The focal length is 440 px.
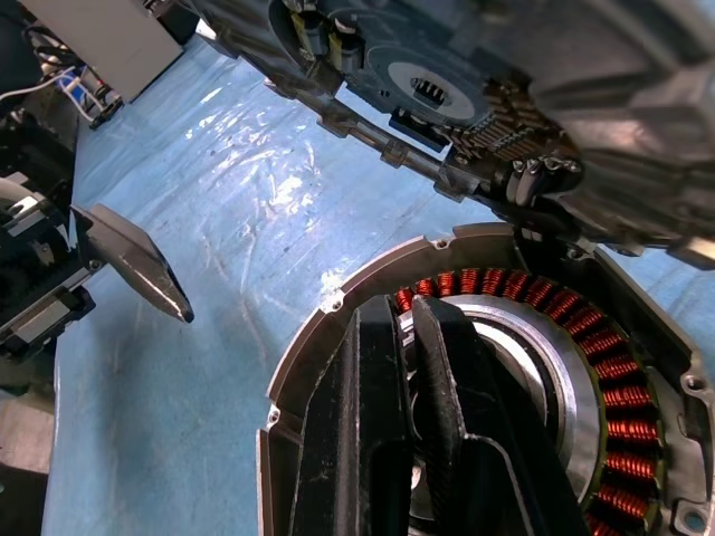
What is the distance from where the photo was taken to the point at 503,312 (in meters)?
0.10

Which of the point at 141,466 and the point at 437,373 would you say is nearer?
the point at 437,373

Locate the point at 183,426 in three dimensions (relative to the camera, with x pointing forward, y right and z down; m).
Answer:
(0.175, -0.067, 0.063)

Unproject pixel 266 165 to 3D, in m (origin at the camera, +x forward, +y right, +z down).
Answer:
(0.281, -0.055, -0.066)

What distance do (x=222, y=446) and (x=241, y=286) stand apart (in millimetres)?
80

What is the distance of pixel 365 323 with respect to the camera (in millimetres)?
81

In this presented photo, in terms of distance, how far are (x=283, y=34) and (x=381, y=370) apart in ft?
0.20

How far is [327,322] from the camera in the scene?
0.399 feet

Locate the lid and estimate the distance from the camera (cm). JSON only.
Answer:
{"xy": [469, 77], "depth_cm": 6.8}

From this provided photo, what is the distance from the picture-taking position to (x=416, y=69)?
2.97 inches

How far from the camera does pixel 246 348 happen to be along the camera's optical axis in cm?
18.4

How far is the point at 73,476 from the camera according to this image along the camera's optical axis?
0.20 metres

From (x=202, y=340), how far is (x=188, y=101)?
1.226ft

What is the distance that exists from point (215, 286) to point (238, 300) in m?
0.03

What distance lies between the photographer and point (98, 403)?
219 mm

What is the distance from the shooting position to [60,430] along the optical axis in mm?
223

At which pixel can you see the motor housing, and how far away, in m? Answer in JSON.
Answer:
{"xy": [626, 413], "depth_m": 0.079}

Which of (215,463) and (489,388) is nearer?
(489,388)
